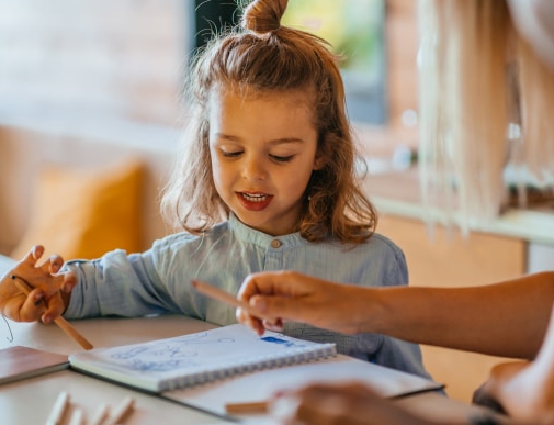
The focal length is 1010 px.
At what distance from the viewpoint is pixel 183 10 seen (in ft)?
11.6

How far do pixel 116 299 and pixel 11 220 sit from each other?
8.00ft

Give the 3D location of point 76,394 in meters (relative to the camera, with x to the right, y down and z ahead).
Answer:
(-0.23, 0.20, 1.14)

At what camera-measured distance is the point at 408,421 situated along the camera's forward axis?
0.73m

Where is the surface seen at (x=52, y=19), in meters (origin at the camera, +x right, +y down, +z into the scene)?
(-0.94, -0.80, 4.23)

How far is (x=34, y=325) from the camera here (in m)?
1.42

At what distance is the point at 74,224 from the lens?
324 cm

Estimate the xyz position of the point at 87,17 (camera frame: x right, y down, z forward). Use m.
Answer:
(-0.75, -0.78, 4.03)

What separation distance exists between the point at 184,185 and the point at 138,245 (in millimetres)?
1593

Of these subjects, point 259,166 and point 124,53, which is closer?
point 259,166

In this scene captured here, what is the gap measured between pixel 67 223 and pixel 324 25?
103 cm

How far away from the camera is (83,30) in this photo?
4068 millimetres

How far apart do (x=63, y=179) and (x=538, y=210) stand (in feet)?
5.79

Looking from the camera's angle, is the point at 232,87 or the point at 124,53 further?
the point at 124,53

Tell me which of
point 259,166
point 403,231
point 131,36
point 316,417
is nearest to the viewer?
point 316,417

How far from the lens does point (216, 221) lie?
5.45ft

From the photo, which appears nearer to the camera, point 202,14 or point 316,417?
point 316,417

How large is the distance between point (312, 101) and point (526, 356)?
52cm

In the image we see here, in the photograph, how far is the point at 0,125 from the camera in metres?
3.82

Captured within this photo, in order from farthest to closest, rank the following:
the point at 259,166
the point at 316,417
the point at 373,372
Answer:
the point at 259,166 > the point at 373,372 > the point at 316,417

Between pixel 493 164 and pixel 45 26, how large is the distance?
357 cm

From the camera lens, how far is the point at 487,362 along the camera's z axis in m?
2.25

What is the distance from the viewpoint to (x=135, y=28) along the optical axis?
3.80m
